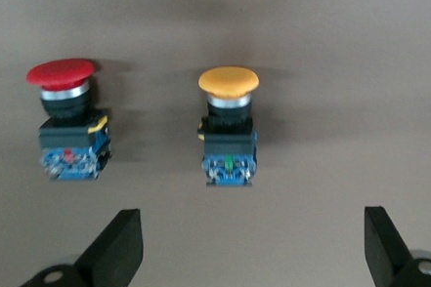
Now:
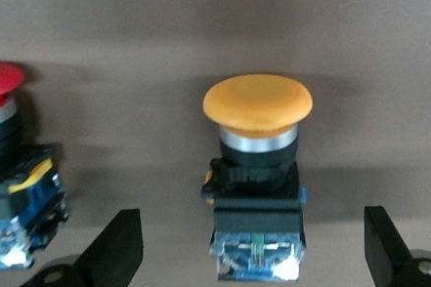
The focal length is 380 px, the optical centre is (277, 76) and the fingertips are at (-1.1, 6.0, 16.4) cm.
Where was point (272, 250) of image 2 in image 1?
[237, 166]
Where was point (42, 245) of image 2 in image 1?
[101, 168]
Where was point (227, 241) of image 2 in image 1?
[211, 160]
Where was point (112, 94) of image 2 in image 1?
[143, 78]
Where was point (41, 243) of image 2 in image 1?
[100, 167]
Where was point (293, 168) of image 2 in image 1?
[250, 120]
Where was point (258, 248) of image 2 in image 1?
[229, 165]
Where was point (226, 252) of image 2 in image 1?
[211, 167]
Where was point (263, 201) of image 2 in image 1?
[231, 136]
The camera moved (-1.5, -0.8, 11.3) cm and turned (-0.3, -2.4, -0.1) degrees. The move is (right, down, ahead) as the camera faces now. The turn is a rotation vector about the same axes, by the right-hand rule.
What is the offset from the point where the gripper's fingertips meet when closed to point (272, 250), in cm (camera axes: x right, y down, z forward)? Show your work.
Match in image 1: (237, 166)
Lens distortion: small
With the camera's turn undone = (237, 166) rotated by (0.3, 2.4, 0.1) degrees = (253, 164)
Shift in y = 164 - 250 = -86 px
Pixels from centre = 164 - 76 = 88 px
Depth = (focal length · move down - pixels from centre · move ahead) / shift = (380 · (-0.8) - 88 · 11.3) / (-86) = (-304 - 994.4) / (-86) = -1298.4 / (-86) = 15.1 cm
Right of the camera = (x - centre x) · depth / focal length = (272 - 277) · 15.1 / 380 = -0.2 cm
Down from the camera = (y - centre y) · depth / focal length = (250 - 76) · 15.1 / 380 = 6.9 cm
Offset = (right, down, depth) - fingertips = (-0.2, 6.9, 15.1) - (-1.1, 6.0, 16.4) = (0.9, 0.9, -1.3) cm
Between the fingers? yes
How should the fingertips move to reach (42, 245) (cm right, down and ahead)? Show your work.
Match in image 1: (101, 168)
Lens distortion: small
With the camera's turn undone = (101, 168) rotated by (0.3, 2.4, 0.1) degrees = (120, 164)
Shift in y = 164 - 245 = -81 px
Pixels from centre = 164 - 76 = 88 px
Depth = (focal length · move down - pixels from centre · move ahead) / shift = (380 · (-0.8) - 88 · 11.3) / (-81) = (-304 - 994.4) / (-81) = -1298.4 / (-81) = 16.0 cm
Right of the camera ≈ -10.1 cm
Down from the camera ≈ 7.2 cm
Offset = (right, down, depth) - fingertips = (-10.1, 7.2, 16.0) - (-1.1, 6.0, 16.4) = (-9.0, 1.2, -0.4) cm
Between the fingers? no
